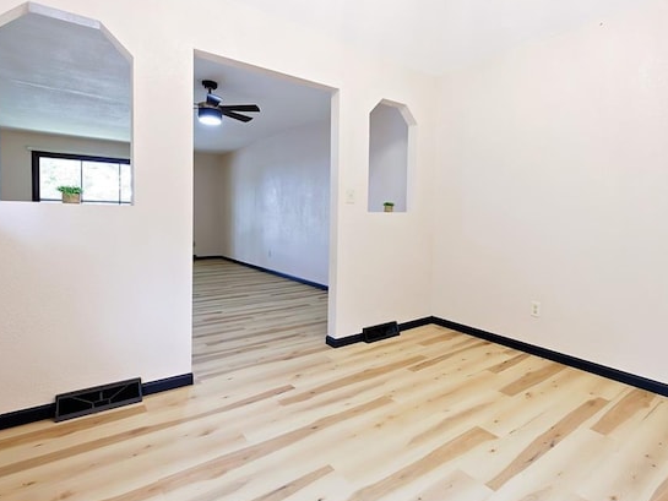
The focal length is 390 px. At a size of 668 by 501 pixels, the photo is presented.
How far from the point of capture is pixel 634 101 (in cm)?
231

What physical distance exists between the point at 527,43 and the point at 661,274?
1870 mm

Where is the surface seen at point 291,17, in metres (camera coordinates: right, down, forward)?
(-0.28, -1.55, 2.59)

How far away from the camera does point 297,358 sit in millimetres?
2806

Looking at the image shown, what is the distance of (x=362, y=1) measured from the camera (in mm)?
2483

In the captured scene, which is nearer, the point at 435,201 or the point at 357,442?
the point at 357,442

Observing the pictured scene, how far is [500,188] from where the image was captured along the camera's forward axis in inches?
122

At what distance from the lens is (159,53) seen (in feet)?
7.11

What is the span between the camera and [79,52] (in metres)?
3.21

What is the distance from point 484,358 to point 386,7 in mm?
2546

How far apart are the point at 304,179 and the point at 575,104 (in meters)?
3.92

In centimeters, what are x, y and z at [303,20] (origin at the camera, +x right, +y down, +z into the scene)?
(-20, -156, 262)

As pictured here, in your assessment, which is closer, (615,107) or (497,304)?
(615,107)

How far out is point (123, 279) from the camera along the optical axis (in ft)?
7.01

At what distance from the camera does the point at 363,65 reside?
305cm

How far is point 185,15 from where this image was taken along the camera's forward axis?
223cm

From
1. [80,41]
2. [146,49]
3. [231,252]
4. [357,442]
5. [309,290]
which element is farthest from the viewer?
[231,252]

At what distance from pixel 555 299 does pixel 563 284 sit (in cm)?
12

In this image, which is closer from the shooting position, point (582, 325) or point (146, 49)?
point (146, 49)

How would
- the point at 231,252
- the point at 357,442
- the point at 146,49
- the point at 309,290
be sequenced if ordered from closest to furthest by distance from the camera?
the point at 357,442
the point at 146,49
the point at 309,290
the point at 231,252

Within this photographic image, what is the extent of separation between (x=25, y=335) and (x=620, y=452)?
9.29 ft

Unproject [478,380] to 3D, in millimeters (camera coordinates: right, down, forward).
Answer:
(924, 828, 2433)

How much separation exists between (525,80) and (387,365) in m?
2.37
